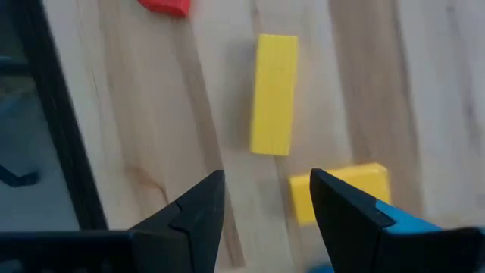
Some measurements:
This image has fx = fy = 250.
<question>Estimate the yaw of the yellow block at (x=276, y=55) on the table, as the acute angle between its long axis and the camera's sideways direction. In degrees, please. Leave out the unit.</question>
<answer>86</answer>
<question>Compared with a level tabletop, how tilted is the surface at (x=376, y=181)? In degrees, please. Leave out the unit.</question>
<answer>10</answer>
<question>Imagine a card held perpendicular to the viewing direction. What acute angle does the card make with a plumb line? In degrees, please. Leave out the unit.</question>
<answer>82</answer>
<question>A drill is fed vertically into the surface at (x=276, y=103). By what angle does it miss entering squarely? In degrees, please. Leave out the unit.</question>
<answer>1</answer>
